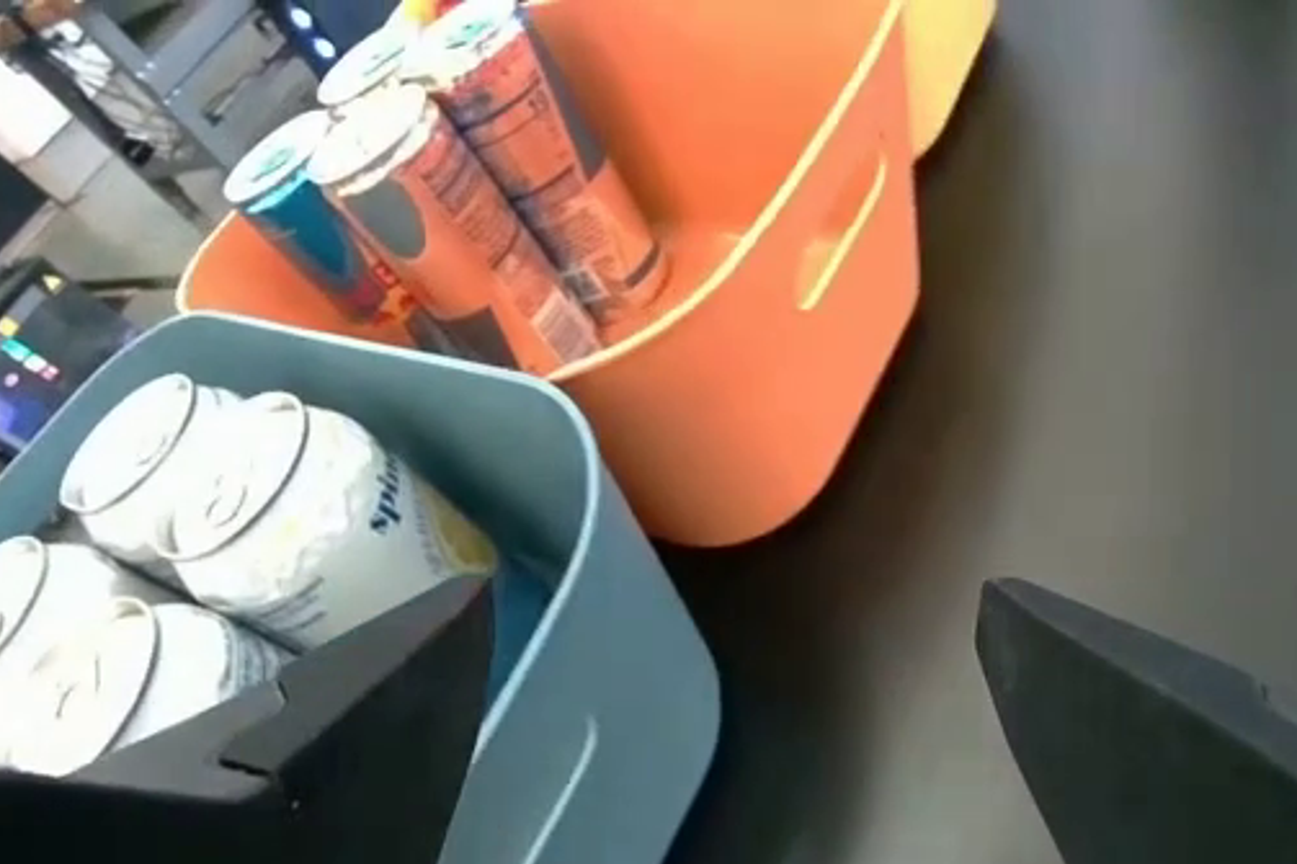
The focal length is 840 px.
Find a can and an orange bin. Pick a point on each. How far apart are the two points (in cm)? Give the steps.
Can: at (310, 532), depth ≈ 21.0 cm
Orange bin: at (741, 94), depth ≈ 32.2 cm
Offset in the image plane ≈ 20.1 cm
Depth offset = 32.2 - 21.0 = 11.2 cm
Total distance = √(offset in the image plane² + depth offset²) = √(20.1² + 11.2²) = 23.0 cm
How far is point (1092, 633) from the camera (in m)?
0.086
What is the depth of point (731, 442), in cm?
24.1
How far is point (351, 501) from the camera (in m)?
0.217
